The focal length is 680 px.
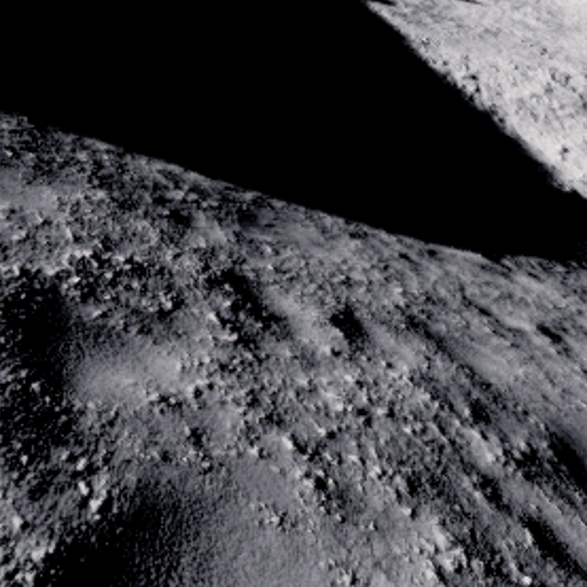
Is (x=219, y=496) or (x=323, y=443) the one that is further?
(x=323, y=443)

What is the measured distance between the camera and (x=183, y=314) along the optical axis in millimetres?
4813

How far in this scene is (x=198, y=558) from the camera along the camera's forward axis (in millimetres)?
2884

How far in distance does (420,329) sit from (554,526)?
2.68 m

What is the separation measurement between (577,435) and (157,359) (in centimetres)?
383

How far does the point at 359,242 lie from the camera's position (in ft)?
31.5

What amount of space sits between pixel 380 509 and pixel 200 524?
3.69 feet

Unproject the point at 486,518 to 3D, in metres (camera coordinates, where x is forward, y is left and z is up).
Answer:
(4.26, -1.04, -1.18)

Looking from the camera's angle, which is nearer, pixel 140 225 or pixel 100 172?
pixel 140 225

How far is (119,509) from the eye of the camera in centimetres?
289

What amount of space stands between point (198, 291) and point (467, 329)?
359 cm

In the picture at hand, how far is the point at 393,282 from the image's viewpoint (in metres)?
8.29

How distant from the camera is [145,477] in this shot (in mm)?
3131

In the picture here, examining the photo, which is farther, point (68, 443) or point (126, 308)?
point (126, 308)

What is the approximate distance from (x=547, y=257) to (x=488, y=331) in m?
8.54

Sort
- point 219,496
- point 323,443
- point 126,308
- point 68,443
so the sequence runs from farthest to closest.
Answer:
point 126,308
point 323,443
point 219,496
point 68,443

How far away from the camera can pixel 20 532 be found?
8.37ft

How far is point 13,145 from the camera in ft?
21.1

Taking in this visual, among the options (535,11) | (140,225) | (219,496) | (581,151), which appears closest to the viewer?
(219,496)

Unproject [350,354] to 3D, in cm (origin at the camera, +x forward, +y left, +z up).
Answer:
(556, -41, -42)

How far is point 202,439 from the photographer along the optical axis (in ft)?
11.8

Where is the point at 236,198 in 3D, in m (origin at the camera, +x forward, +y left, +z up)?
(8.76, 0.76, 1.27)

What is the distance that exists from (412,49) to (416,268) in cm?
3119
